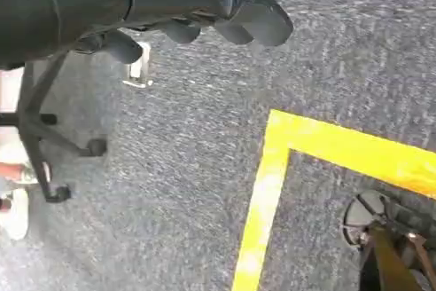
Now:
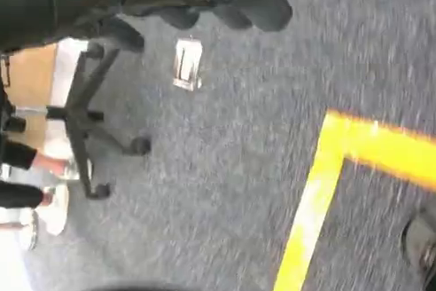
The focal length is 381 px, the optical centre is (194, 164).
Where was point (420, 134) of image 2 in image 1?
[353, 125]
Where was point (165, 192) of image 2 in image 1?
[125, 190]
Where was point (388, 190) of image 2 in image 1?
[330, 177]
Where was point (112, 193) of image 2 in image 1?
[73, 195]
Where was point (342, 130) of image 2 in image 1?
[286, 124]
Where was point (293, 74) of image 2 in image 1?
[238, 71]
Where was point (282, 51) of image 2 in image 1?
[226, 49]
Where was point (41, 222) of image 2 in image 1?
[1, 228]
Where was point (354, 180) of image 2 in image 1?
[300, 169]
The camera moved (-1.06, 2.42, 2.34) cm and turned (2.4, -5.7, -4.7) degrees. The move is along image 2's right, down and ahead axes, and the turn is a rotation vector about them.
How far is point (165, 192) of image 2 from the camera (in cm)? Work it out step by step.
Match in image 1: (125, 190)
Lens distortion: small
With the camera's turn undone = (125, 190) rotated by (-2.4, 5.7, 4.7) degrees = (161, 201)
Shift in y = 201 - 192 = 9 px, too small to triangulate
Depth by eye ~ 87.0 cm
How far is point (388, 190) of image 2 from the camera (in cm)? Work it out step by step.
Match in image 1: (330, 177)
Lens distortion: small
With the camera's turn undone = (330, 177) rotated by (-2.4, 5.7, 4.7) degrees = (373, 207)
Shift in y = 207 - 190 = 17 px
Pixels from centre = 207 - 164 = 43 px
Depth = (focal length * move down - pixels from centre * move ahead) / shift = (381 * 2.42 - 43 * 2.34) / 17 = (922.02 - 100.62) / 17 = 821.4 / 17 = 48.3 cm
